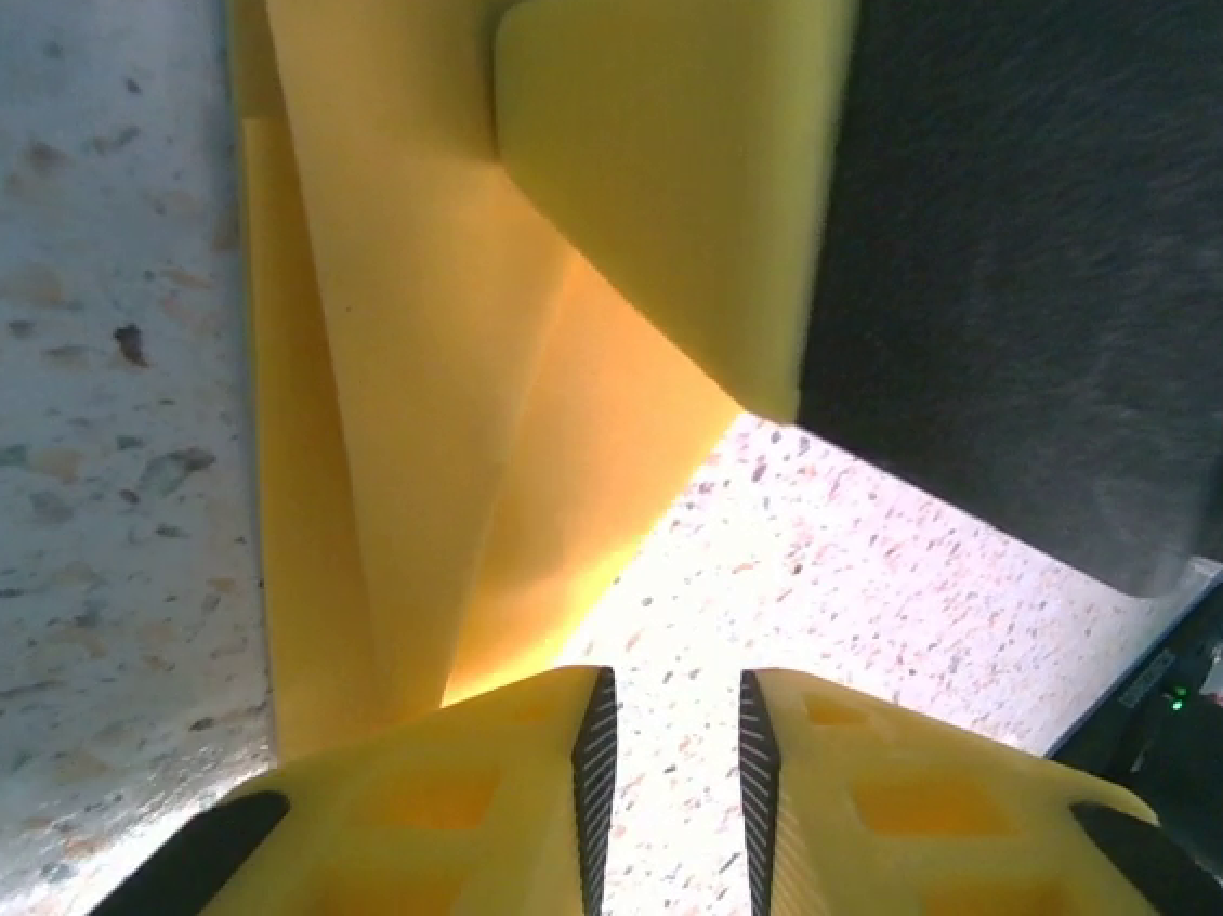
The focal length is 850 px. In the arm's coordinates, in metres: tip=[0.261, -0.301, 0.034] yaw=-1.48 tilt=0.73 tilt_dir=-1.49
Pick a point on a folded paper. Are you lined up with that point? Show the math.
Folded paper: at (388, 310)
Spot straight below the gripper: (553, 594)
Error right in the picture ≈ -0.015 m
Error up in the picture ≈ 0.044 m
Picture right, in the arm's axes = (cos(yaw), sin(yaw)) = (cos(-1.48), sin(-1.48)) = (0.091, -0.996)
Picture up, in the arm's axes = (-sin(yaw), cos(yaw)) = (0.996, 0.091)
Move = error right × picture right + error up × picture up = -0.015 × (0.091, -0.996) + 0.044 × (0.996, 0.091) = (0.042, 0.019) m
Goal = tip + move = (0.261, -0.301) + (0.042, 0.019) = (0.303, -0.282) m
Length of the move = √(0.042² + 0.019²) = 0.046 m
Lined up (within 0.02 m)? 0.046 ≥ 0.02, so no
